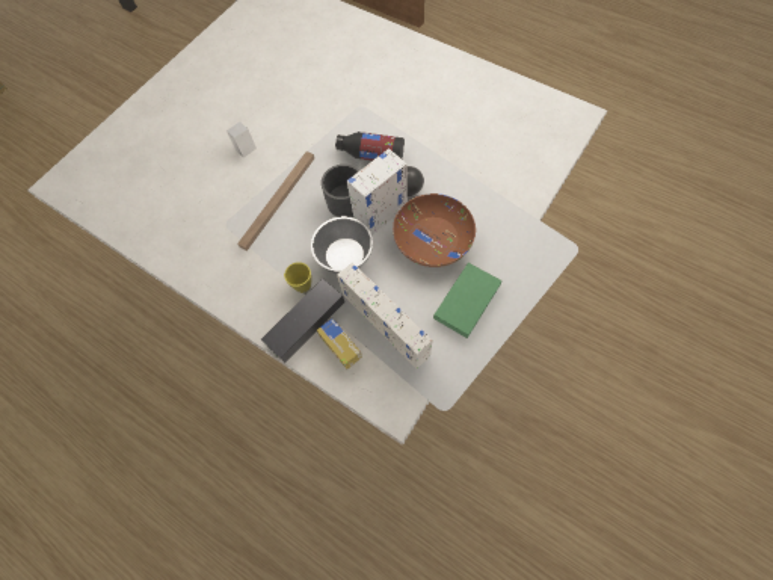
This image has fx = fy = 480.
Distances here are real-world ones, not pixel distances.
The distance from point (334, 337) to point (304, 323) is 57mm.
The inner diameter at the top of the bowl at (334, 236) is 101mm.
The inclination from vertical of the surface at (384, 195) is 0 deg.
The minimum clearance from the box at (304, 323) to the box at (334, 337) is 11mm.
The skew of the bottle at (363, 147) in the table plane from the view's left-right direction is 12 deg.
